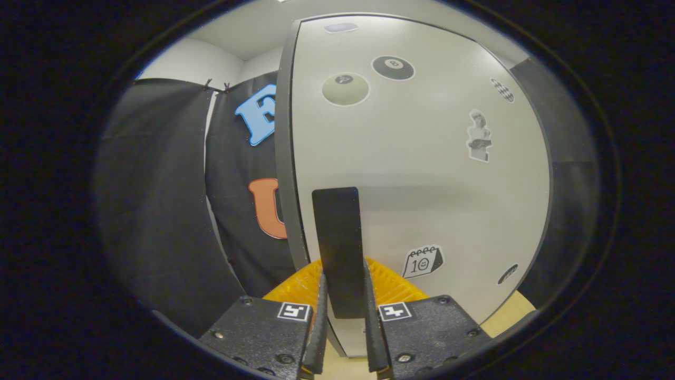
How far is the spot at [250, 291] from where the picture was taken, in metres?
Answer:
About 0.752 m.
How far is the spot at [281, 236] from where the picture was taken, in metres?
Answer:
About 0.722 m.
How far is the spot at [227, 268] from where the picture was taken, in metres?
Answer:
About 0.692 m.
